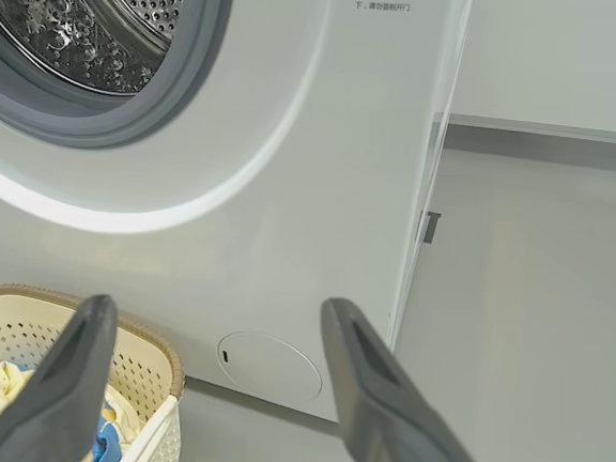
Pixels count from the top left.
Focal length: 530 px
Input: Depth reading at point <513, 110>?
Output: 998 mm or so.
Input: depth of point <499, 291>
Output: That's 781 mm.
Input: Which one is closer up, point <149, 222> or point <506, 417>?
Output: It looks like point <149, 222> is nearer.
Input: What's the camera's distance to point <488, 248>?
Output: I'd estimate 858 mm.
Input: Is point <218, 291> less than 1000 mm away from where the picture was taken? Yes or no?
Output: yes
